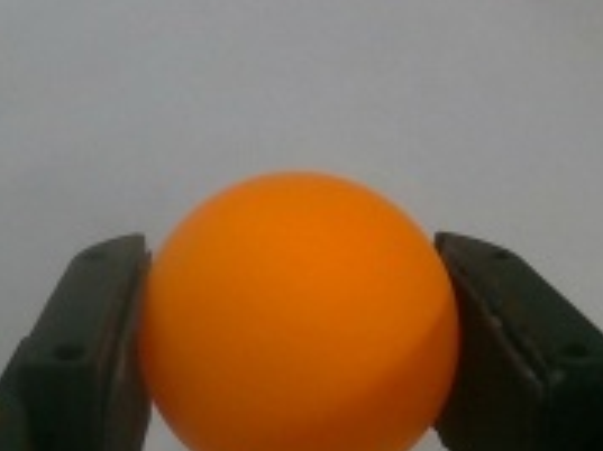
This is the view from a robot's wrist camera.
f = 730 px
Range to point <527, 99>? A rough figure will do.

282 millimetres

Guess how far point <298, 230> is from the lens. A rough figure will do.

73 millimetres

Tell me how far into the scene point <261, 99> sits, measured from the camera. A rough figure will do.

240 millimetres

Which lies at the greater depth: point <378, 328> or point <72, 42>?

point <72, 42>

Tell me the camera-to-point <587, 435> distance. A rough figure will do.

69 millimetres

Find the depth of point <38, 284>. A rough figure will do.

184 millimetres

